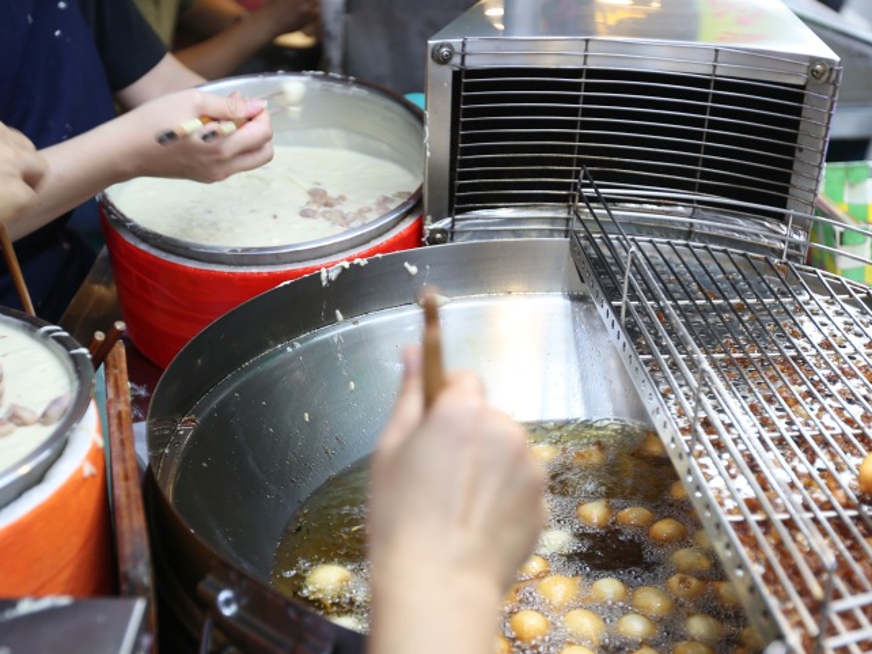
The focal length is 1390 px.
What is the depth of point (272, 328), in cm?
120.2
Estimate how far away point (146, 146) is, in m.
1.236
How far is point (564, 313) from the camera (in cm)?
128.9
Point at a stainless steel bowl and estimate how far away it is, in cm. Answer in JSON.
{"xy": [313, 128], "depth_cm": 162.5}
